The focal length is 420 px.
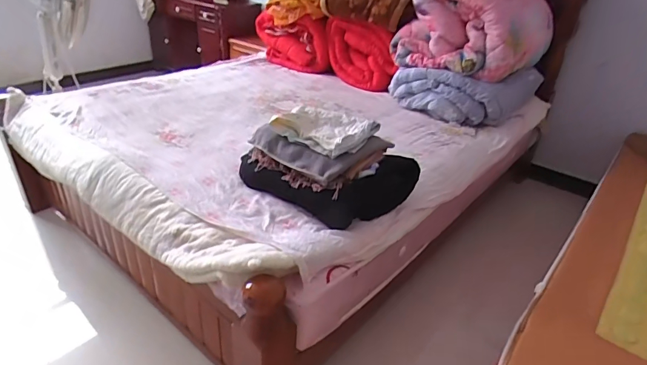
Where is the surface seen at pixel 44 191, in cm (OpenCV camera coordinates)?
(-124.0, 3.9, 186.8)

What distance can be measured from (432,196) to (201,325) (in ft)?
2.903

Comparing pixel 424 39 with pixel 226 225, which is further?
pixel 424 39

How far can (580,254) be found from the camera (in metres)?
1.375

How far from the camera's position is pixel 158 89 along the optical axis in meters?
2.002

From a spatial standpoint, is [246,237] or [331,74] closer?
[246,237]

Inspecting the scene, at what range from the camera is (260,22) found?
2.383 meters

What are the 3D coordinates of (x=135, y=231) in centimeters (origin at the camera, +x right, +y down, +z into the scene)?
(-53.2, 14.0, 119.0)

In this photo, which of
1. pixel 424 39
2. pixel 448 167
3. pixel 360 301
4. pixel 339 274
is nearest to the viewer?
pixel 339 274

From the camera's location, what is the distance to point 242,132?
1.819 metres

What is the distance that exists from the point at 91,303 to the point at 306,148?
150.6 centimetres

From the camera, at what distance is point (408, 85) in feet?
7.516

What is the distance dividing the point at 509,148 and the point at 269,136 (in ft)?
4.561

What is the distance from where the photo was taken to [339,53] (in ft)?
7.661

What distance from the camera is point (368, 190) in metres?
1.255

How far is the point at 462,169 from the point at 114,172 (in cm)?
129.9

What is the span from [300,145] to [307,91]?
1.087 m

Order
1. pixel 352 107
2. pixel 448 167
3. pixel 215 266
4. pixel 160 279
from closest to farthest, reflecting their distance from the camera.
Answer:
pixel 215 266 < pixel 160 279 < pixel 448 167 < pixel 352 107

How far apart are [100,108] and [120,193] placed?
2.197 feet

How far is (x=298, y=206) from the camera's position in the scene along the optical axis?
1255 mm

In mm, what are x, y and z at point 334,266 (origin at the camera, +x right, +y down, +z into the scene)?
(29, 219, 1101)

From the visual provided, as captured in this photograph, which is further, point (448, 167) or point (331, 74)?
point (331, 74)

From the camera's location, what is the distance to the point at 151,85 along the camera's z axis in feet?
6.665
